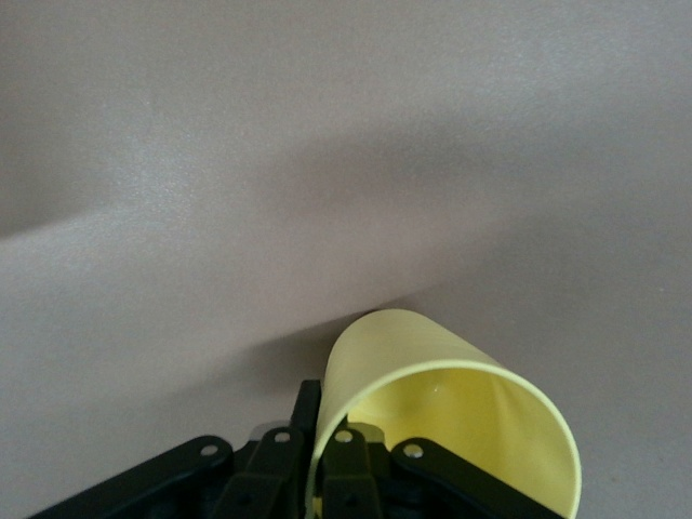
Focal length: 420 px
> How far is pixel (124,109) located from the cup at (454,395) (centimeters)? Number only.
18.1
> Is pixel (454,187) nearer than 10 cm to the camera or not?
No
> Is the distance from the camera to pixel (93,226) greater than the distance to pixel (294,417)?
Yes
